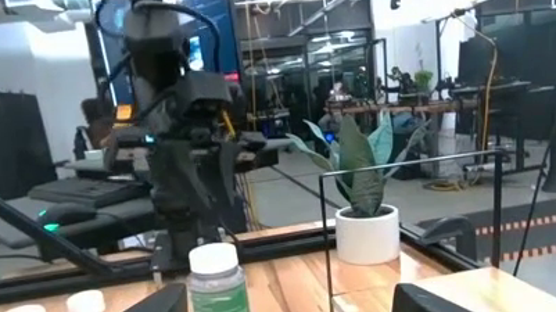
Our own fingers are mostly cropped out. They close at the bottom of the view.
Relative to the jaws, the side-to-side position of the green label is 4.5 centimetres to the left.
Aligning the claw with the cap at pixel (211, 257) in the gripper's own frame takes 5.5 centimetres to the left and 14.0 centimetres down.
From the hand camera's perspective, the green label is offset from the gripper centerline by 18.8 centimetres down.
